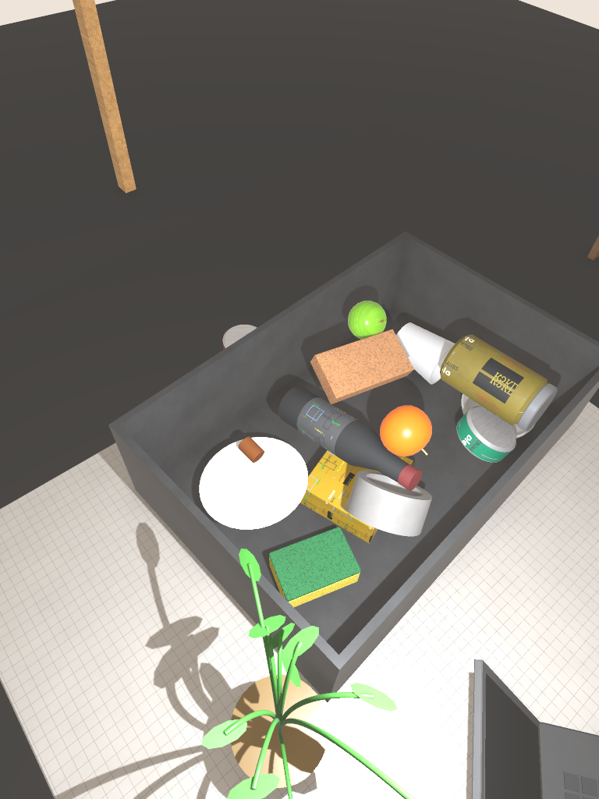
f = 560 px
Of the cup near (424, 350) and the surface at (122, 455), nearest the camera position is the surface at (122, 455).
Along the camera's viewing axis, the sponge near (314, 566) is seventy-four centimetres out.
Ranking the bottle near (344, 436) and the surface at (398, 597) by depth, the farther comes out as the bottle near (344, 436).
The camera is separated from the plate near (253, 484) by eighty-two centimetres.
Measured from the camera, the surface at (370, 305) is eighty-six centimetres away.
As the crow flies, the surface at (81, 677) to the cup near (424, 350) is sixty-nine centimetres.
